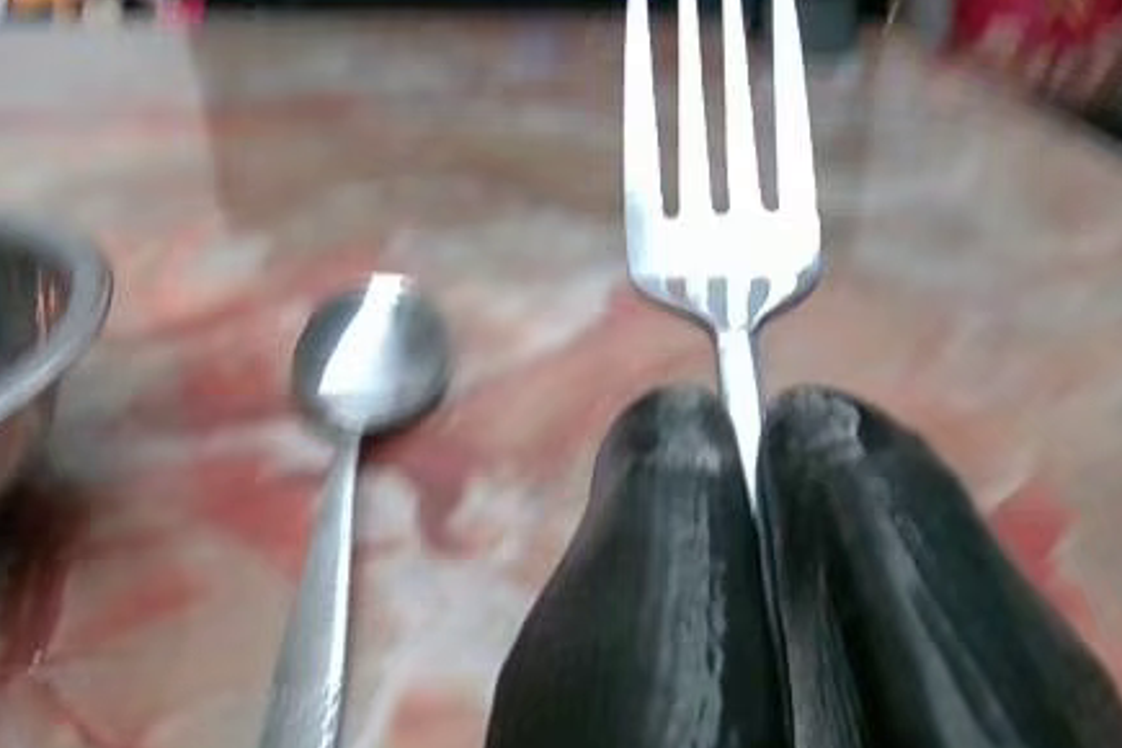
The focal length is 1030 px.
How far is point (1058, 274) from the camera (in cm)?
38.9
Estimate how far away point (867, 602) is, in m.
0.07
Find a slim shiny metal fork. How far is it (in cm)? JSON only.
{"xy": [731, 266], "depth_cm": 12.3}
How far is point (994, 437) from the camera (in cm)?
27.1
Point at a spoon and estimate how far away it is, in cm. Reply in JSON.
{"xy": [370, 359], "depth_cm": 26.7}
